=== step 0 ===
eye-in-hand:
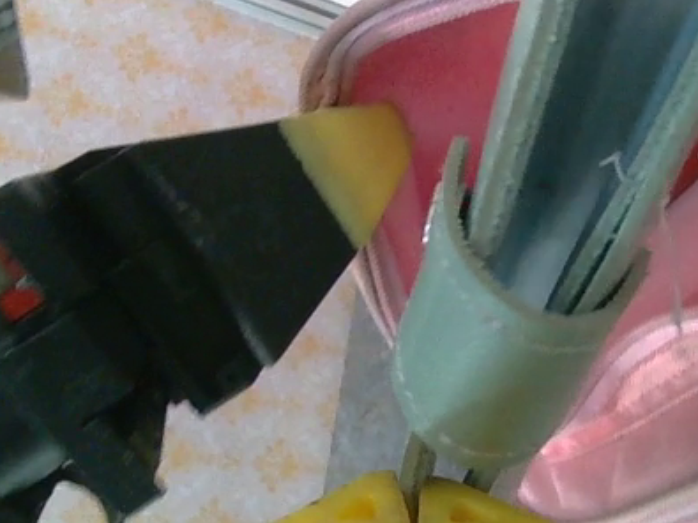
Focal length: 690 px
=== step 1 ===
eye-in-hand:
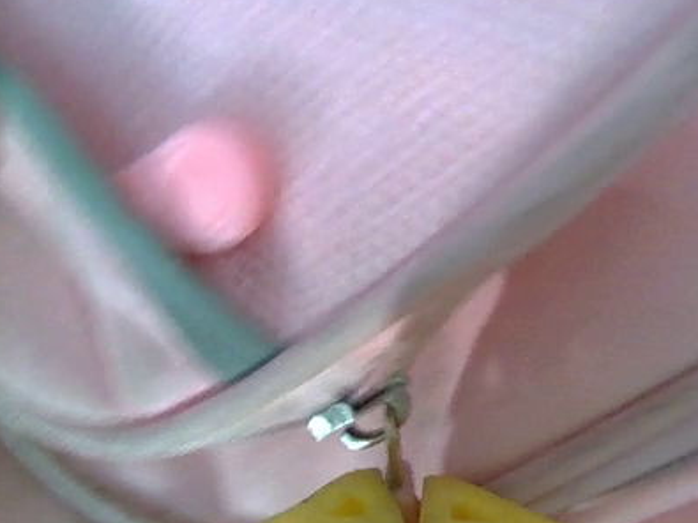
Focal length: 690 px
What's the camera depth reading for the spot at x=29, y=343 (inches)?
about 4.6 inches

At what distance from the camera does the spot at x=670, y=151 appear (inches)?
about 3.6 inches

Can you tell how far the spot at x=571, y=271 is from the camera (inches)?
about 4.0 inches

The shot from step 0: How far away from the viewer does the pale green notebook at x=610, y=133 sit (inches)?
about 2.7 inches

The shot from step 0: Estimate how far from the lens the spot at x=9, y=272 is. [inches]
about 5.3 inches

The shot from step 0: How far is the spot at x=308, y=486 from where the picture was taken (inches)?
about 32.2 inches

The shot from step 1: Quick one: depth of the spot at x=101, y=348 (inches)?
about 4.3 inches

